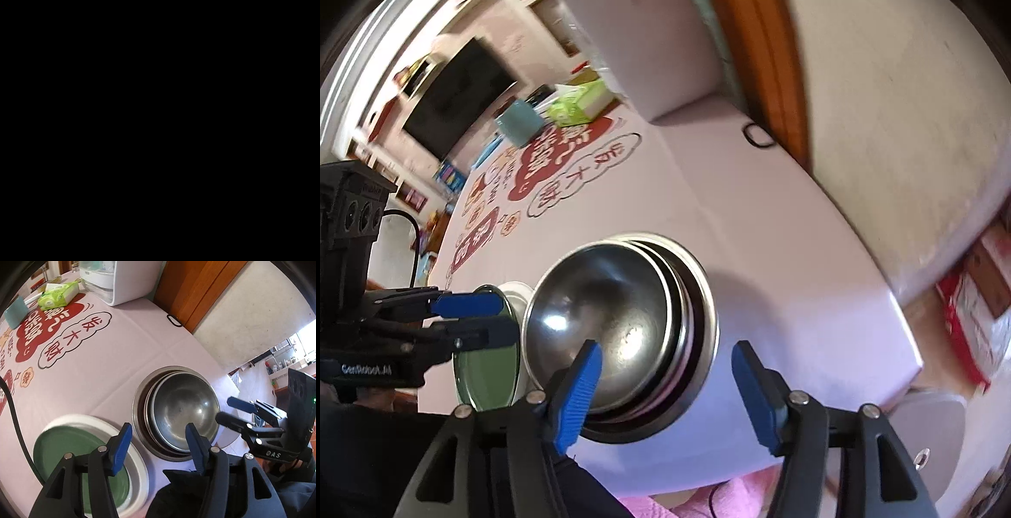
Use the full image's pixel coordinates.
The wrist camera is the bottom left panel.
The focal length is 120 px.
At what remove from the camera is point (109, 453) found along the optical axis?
0.233ft

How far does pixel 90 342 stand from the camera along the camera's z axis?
8.59 inches

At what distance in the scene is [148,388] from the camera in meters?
0.163

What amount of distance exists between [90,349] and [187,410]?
8.80 inches

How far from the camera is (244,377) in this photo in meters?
1.327

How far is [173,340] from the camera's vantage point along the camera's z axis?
10.66 inches

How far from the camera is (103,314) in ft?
0.801

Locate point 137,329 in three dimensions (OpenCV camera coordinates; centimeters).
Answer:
(-4.8, -15.6, 25.4)

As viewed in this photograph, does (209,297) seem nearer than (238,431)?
No

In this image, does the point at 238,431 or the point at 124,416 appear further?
the point at 124,416

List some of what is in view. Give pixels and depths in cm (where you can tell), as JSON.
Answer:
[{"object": "pale printed tablecloth", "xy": [110, 356], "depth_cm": 22.3}, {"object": "green plate", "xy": [65, 451]}, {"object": "white dish", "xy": [142, 470], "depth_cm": 17.0}]

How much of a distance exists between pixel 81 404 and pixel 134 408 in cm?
10.9

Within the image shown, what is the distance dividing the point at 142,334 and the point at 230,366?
247 mm

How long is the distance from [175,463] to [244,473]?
17.4 centimetres

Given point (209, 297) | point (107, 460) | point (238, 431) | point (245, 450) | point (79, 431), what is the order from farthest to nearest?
point (245, 450), point (209, 297), point (79, 431), point (238, 431), point (107, 460)

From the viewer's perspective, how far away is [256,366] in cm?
154.0

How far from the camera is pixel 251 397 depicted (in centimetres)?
128.4

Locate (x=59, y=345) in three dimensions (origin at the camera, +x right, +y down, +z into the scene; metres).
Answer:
(-0.227, -0.114, 0.197)
